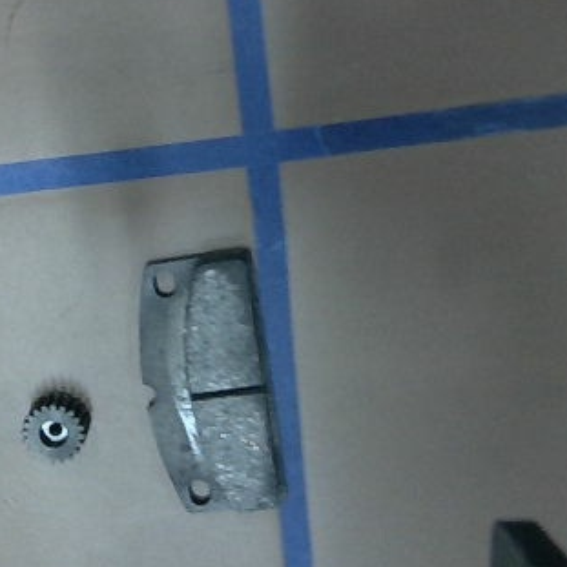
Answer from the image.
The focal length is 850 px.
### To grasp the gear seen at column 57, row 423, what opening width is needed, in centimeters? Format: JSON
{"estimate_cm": 2.1}

